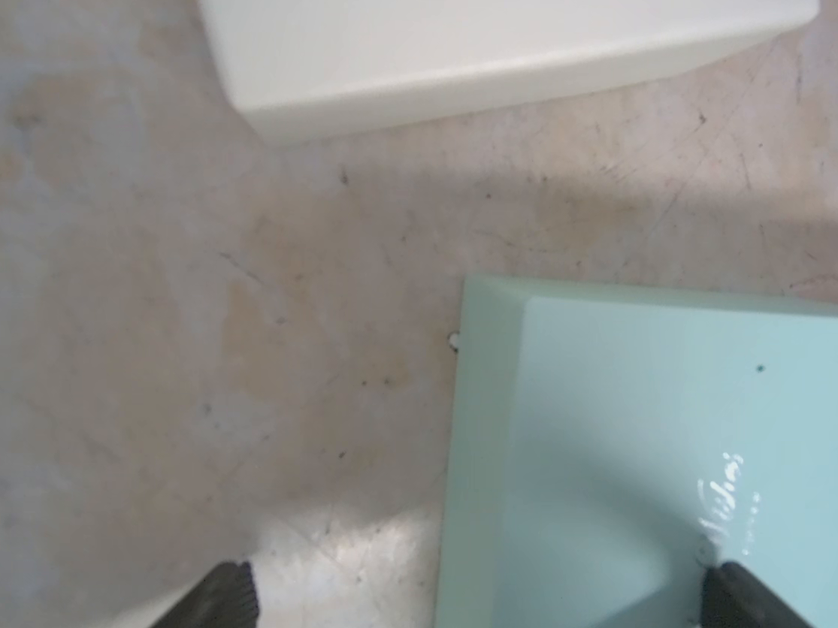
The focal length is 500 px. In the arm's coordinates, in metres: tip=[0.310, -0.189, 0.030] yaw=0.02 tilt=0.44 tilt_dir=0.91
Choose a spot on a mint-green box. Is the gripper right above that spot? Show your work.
Mint-green box: at (677, 430)
Where the gripper would land: (462, 579)
Error right in the picture ~ 0.032 m
Error up in the picture ~ 0.031 m
Picture right, in the arm's axes = (cos(yaw), sin(yaw)) = (cos(0.02), sin(0.02)) = (1.000, 0.020)
Picture up, in the arm's axes = (-sin(yaw), cos(yaw)) = (-0.020, 1.000)
Move = error right * picture right + error up * picture up = 0.032 * (1.000, 0.020) + 0.031 * (-0.020, 1.000) = (0.031, 0.032) m
Goal = tip + move = (0.310, -0.189) + (0.031, 0.032) = (0.341, -0.157) m
Distance to move = sqrt(0.031**2 + 0.032**2) = 0.045 m
Lined up (within 0.02 m)? 0.045 >= 0.02, so no
